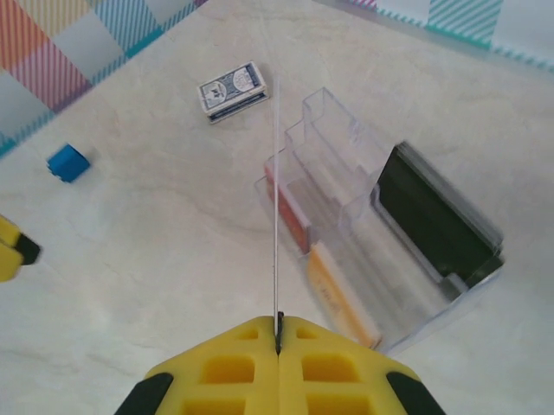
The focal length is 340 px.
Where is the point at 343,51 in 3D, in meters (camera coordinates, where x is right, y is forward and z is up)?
(0.095, 0.459, 0.214)

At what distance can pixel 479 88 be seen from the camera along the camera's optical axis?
14.52 inches

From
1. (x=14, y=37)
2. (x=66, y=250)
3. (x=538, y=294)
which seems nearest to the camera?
(x=538, y=294)

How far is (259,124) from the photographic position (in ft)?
1.432

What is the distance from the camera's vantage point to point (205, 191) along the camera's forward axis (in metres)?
0.406

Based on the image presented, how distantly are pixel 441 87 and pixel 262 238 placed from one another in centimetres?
26.4

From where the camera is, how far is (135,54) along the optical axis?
0.665 m

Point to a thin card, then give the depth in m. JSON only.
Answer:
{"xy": [292, 216], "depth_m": 0.310}

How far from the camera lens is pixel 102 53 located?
24.72 inches

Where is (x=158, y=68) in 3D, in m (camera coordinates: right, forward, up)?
(-0.191, 0.567, 0.235)

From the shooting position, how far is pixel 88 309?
1.217ft

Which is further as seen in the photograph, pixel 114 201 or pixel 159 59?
pixel 159 59

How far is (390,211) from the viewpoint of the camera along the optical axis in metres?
0.250

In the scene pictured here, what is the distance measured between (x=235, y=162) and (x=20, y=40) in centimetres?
43.8

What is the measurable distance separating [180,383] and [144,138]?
0.478 meters

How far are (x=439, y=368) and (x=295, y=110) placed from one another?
12.49 inches

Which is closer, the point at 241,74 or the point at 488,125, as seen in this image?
the point at 488,125

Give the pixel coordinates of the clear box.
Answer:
(346, 225)

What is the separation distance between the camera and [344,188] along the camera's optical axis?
0.354 metres
